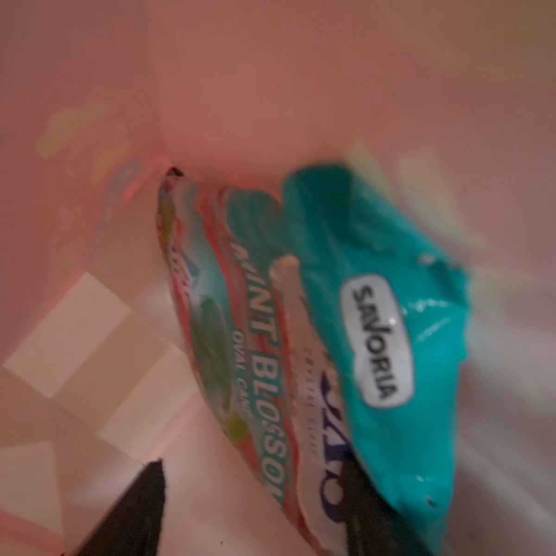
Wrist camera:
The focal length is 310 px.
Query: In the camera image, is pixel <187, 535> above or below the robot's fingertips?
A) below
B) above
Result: A
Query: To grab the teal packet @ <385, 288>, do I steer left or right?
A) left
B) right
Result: B
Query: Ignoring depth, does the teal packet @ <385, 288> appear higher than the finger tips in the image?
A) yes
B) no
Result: A
